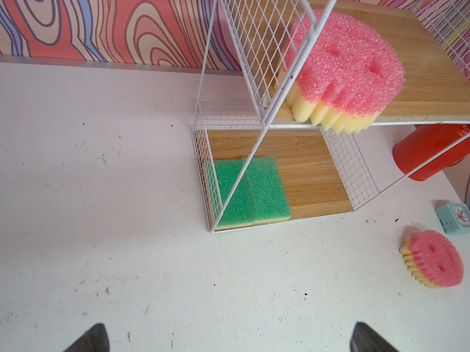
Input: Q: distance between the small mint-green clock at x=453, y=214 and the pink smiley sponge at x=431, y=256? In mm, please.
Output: The distance is about 152 millimeters.
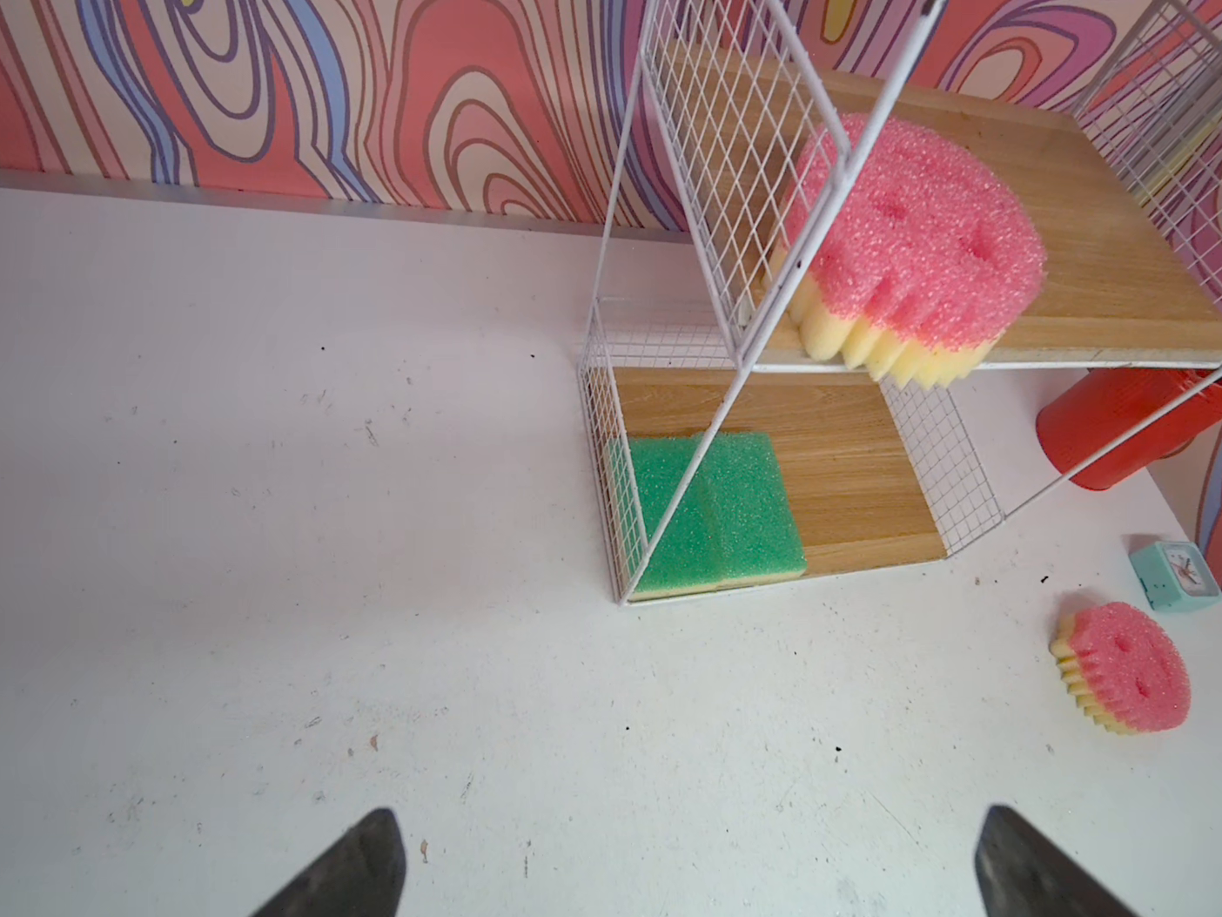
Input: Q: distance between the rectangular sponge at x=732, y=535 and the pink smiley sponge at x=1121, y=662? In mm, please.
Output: The distance is about 340 millimeters.
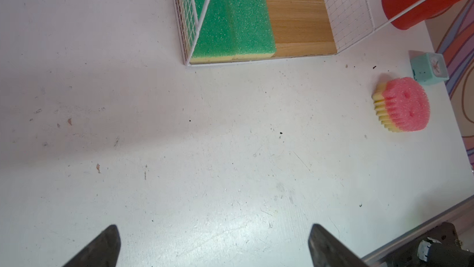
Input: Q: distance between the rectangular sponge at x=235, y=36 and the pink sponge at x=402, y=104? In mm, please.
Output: The distance is about 339 millimeters.
